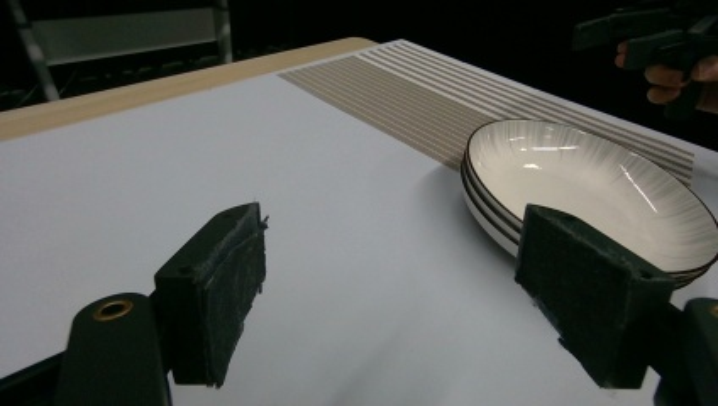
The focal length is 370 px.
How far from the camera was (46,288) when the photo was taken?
198 millimetres

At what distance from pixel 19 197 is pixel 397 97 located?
0.374m

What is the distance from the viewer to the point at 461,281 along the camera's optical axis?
0.249 m

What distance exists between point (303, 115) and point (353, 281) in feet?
0.714

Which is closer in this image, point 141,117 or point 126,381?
point 126,381

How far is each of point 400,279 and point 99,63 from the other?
202.5 cm

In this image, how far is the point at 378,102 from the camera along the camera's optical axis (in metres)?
0.443

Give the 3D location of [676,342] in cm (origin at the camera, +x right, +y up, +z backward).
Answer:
(5.5, -2.4, -6.3)

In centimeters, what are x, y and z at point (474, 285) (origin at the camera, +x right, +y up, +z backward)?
(7.8, -5.5, -24.8)

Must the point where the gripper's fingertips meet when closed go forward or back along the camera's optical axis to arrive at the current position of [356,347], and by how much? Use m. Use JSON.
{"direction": "forward", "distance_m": 0.087}

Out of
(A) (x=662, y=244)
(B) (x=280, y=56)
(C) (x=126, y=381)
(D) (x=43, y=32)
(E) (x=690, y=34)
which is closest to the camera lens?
(C) (x=126, y=381)

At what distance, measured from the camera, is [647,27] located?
0.348 metres

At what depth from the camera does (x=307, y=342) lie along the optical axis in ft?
0.652

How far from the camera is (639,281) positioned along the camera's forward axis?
2.56 inches

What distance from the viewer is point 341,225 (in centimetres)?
27.3

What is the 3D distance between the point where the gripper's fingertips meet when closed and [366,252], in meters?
0.145

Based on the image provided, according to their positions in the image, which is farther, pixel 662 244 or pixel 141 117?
pixel 141 117

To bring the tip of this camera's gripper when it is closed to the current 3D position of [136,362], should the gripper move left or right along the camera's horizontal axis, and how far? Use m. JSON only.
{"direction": "left", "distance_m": 0.041}

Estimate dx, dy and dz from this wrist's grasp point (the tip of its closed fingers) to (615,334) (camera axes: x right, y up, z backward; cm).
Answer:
(3.9, -1.8, 4.4)

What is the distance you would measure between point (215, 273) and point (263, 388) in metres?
0.134

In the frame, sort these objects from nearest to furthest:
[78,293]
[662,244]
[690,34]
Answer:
1. [78,293]
2. [662,244]
3. [690,34]

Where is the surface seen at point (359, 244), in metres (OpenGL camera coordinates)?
(0.000, -0.029, -0.262)

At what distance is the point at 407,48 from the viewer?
0.613m

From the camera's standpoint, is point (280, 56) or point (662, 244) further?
point (280, 56)

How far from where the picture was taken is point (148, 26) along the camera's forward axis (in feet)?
5.005

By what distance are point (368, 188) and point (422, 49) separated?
40.8 centimetres

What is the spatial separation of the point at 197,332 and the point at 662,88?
18.23 inches
